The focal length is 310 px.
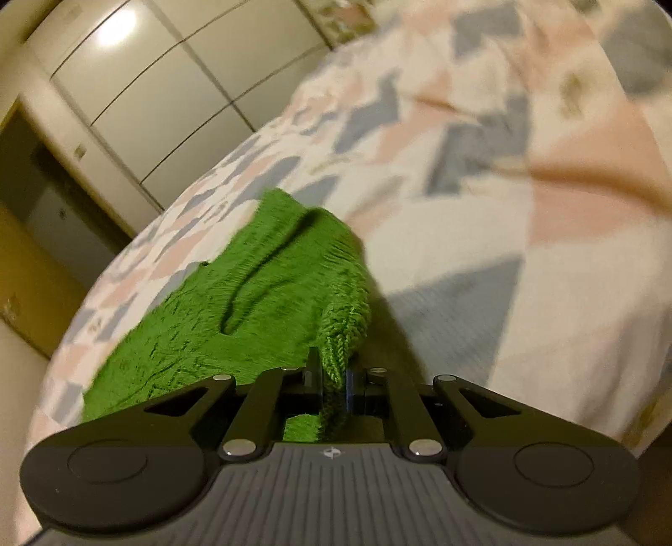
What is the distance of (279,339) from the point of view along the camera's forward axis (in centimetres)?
22.9

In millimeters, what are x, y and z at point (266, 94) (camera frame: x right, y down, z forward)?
(-484, -1335, 1873)

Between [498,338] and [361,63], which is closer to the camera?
[498,338]

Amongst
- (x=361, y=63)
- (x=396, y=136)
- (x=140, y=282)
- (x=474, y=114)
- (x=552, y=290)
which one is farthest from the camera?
(x=140, y=282)

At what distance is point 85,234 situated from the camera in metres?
2.71

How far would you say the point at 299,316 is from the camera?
228 mm

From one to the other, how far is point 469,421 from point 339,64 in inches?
40.09

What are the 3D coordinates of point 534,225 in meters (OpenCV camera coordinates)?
(0.126, -0.037, 0.168)

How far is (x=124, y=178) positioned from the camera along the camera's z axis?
5.864ft

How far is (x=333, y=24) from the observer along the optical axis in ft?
5.11

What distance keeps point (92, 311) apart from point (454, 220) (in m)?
0.99

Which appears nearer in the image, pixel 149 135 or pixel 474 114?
pixel 474 114

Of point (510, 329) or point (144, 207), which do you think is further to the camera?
point (144, 207)

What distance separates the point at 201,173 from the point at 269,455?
231.7cm

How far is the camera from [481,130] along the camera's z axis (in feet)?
0.90

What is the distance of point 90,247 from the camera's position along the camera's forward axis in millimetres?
2796

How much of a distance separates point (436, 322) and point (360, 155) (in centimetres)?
33.4

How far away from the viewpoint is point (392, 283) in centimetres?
19.9

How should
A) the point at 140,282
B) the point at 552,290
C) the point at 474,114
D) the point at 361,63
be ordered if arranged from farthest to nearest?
the point at 140,282 > the point at 361,63 > the point at 474,114 > the point at 552,290

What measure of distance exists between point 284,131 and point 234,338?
0.80 m

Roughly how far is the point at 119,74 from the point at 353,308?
95.13 inches

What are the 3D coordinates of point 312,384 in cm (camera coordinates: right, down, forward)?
(-0.8, 3.3, 9.8)

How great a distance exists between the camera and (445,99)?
1.085 feet
